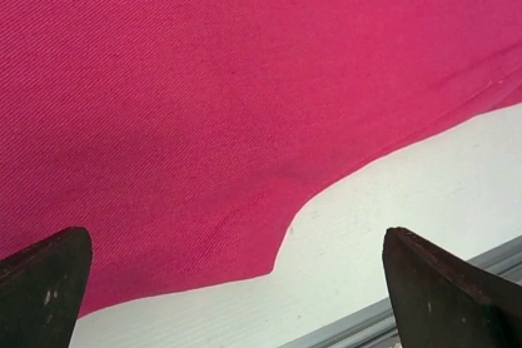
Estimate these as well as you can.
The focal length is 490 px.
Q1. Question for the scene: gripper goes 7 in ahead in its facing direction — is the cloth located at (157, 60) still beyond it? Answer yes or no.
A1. No

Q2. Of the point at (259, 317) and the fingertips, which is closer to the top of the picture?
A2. The fingertips

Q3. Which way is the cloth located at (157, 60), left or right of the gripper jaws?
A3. Left

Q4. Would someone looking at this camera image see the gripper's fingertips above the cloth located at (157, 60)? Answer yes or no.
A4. No

